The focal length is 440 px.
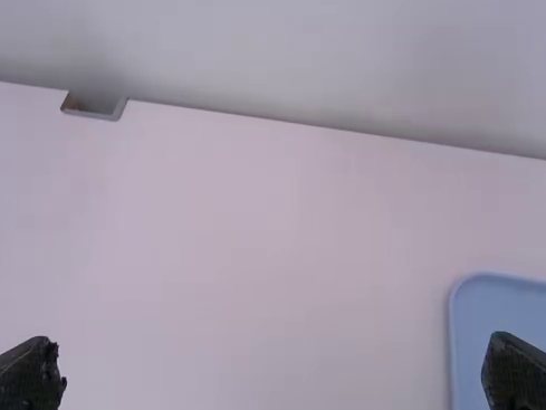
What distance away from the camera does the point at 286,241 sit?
1.253 ft

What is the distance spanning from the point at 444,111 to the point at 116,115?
33.2cm

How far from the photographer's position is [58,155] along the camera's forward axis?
1.370ft

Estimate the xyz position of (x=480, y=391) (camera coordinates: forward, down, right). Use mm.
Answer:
(323, 137, 153)

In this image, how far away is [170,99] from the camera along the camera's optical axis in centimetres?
48.2

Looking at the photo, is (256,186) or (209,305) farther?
(256,186)

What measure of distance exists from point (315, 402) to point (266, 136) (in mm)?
248

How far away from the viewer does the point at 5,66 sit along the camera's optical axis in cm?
48.1

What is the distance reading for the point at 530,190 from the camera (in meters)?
0.422

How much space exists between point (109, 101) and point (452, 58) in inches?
13.99

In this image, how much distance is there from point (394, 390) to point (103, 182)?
0.998ft

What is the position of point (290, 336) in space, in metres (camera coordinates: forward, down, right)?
(0.340, 0.102, 0.014)

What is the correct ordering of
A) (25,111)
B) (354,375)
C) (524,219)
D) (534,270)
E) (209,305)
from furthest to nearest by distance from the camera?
(25,111) > (524,219) > (534,270) > (209,305) > (354,375)

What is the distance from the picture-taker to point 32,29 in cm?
43.3

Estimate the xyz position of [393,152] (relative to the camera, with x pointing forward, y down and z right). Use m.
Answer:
(0.438, -0.053, 0.120)

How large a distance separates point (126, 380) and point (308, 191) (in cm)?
21.8

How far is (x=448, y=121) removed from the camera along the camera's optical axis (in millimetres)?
446

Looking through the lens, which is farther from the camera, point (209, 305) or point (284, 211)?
point (284, 211)

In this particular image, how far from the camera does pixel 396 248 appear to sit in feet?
1.259

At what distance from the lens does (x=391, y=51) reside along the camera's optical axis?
39.1cm

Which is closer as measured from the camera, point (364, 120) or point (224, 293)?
point (224, 293)

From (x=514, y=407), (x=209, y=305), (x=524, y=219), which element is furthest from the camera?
(x=524, y=219)

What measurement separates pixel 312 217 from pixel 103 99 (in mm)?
274
